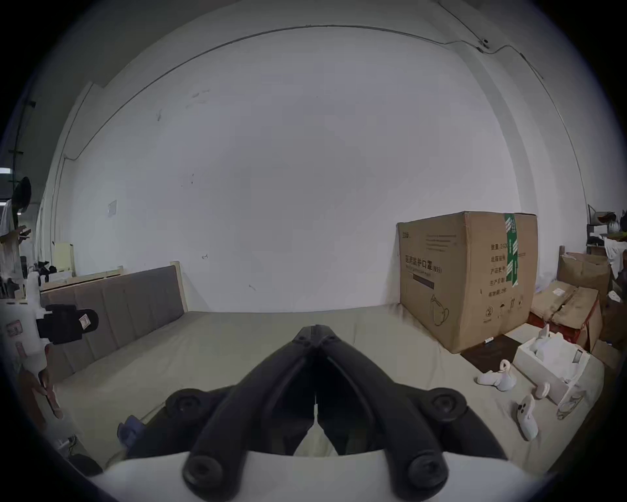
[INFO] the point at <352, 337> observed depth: 29 inches
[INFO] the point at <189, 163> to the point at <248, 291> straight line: 42 inches
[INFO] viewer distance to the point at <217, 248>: 44 inches
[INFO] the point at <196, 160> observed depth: 43 inches
